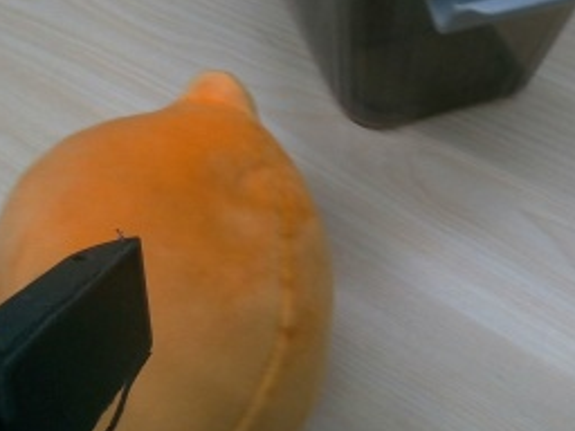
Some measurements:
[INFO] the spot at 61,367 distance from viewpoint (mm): 66
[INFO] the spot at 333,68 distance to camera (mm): 271
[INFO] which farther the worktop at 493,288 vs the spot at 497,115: spot at 497,115
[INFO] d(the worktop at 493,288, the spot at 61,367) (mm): 208
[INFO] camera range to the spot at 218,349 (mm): 144
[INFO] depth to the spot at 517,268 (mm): 233
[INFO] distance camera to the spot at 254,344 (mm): 151
